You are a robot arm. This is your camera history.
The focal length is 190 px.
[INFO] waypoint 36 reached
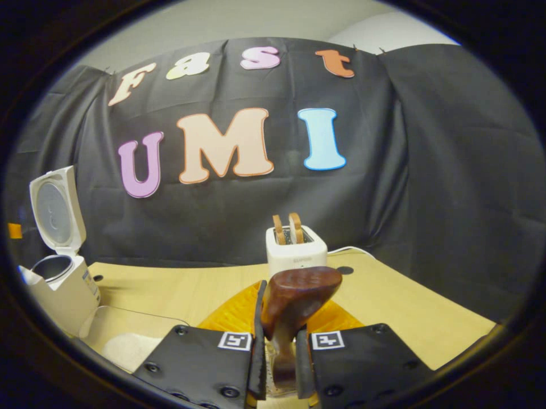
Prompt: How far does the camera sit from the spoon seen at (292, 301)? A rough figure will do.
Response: 61 millimeters

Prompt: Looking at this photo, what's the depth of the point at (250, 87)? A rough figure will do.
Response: 637 millimeters

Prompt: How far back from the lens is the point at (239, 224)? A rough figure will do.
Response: 680 millimeters

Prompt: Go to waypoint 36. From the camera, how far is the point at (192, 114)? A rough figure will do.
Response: 614 millimeters

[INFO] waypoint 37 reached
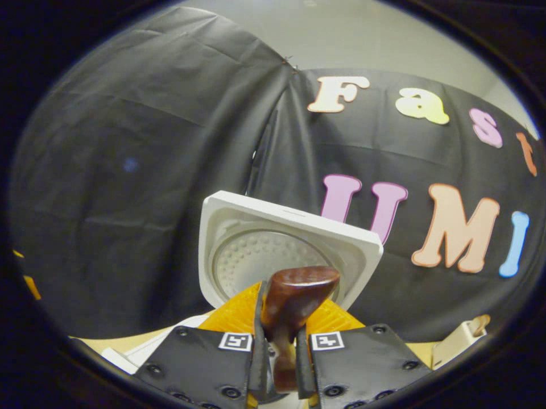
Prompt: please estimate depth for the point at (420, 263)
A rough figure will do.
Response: 429 millimeters

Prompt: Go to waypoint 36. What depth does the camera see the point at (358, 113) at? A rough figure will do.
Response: 663 millimeters

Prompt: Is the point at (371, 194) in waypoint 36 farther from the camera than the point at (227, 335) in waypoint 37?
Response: Yes

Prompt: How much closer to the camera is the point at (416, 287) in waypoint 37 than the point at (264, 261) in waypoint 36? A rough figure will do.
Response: 281 millimeters

